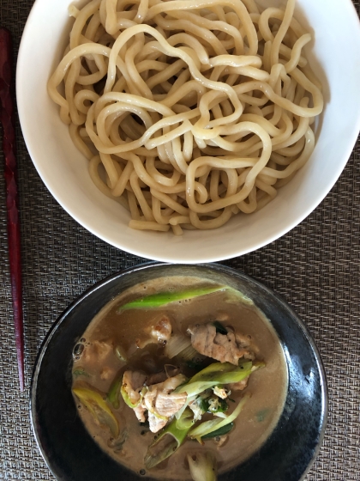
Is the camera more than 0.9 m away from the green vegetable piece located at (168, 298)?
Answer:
no
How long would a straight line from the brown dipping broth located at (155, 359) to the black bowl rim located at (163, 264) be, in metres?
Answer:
0.071
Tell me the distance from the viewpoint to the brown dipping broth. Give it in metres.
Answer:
0.417
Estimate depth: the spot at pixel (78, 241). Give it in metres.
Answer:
0.414
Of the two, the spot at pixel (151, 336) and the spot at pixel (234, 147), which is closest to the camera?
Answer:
spot at pixel (234, 147)
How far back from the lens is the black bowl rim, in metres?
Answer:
0.379
